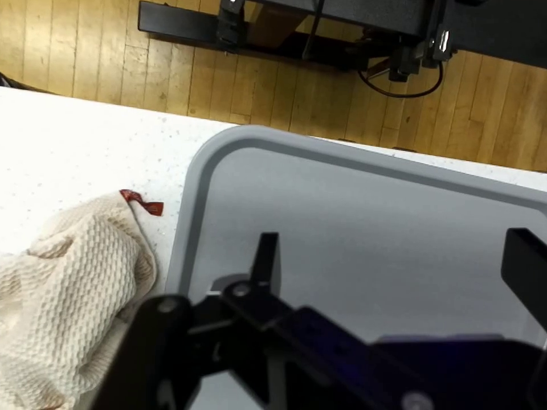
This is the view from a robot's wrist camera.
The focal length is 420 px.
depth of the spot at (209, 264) It's about 39.0 centimetres away.
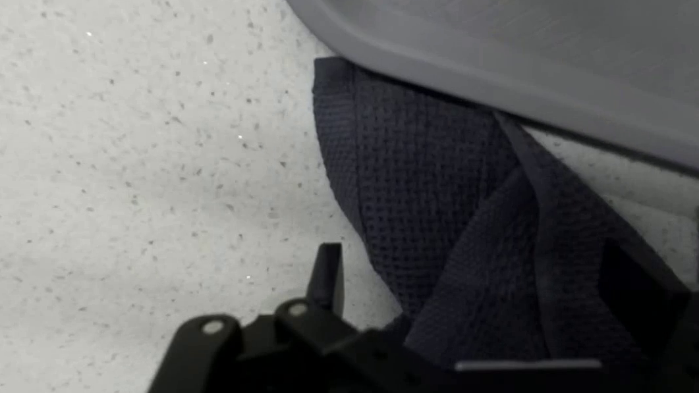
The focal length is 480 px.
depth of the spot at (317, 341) It's about 10.1 centimetres away.
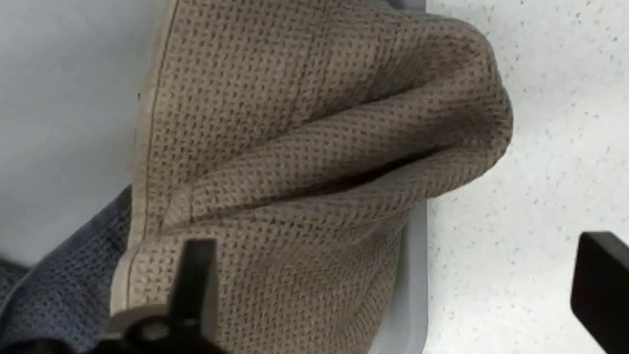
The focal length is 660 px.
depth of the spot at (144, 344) It's about 10.7 centimetres away.
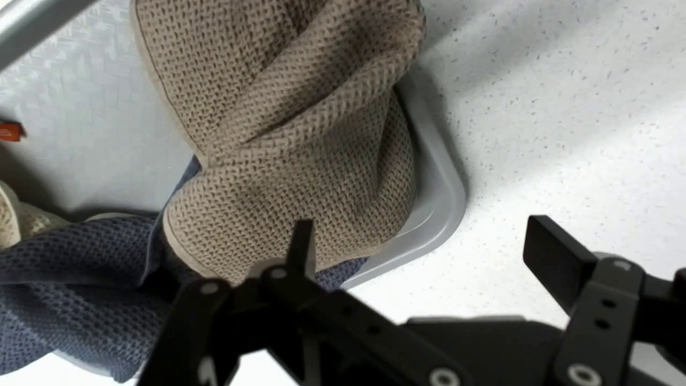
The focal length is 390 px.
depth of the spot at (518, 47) It's about 26.9 centimetres away.
